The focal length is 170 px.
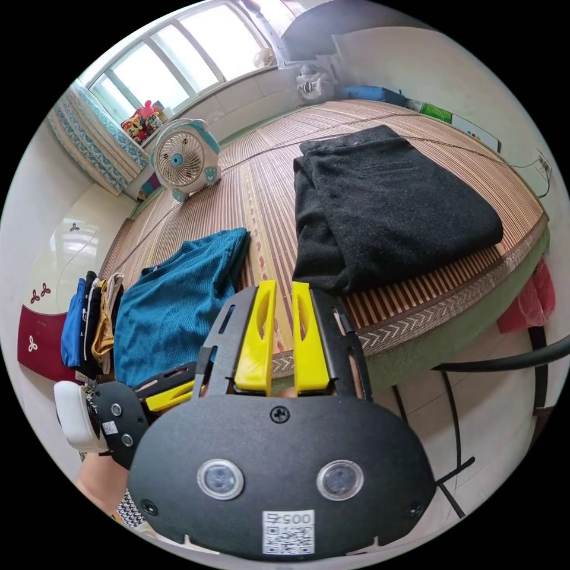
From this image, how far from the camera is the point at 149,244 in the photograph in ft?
1.634

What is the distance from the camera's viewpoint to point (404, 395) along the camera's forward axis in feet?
1.395

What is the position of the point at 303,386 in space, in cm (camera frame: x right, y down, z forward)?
(0.6, 3.9, 6.0)

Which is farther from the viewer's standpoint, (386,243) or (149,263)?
(149,263)

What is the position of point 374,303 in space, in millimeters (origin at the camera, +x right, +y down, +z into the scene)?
(98, 16, 170)

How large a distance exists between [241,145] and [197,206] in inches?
19.66

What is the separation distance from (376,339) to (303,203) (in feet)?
0.721

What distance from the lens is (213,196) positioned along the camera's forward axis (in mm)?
435

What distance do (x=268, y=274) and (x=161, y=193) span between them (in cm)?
128.4

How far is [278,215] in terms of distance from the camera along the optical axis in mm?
281

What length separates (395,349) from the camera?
0.148 meters

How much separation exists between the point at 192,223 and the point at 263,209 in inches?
9.68

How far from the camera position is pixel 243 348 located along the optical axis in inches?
2.87

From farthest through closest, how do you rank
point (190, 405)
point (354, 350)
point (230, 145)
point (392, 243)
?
point (230, 145), point (392, 243), point (354, 350), point (190, 405)

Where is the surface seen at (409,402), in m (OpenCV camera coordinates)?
(0.433, 0.404, 0.407)

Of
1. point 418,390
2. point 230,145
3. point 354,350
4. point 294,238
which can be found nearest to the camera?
point 354,350

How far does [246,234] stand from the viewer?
0.932ft

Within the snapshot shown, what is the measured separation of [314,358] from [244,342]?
0.111ft

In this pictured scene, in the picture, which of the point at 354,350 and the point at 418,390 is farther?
the point at 418,390

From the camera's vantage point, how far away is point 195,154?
392 mm

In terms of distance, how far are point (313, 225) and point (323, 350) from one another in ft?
0.613

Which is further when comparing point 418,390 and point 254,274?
point 418,390

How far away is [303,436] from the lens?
1.51 inches
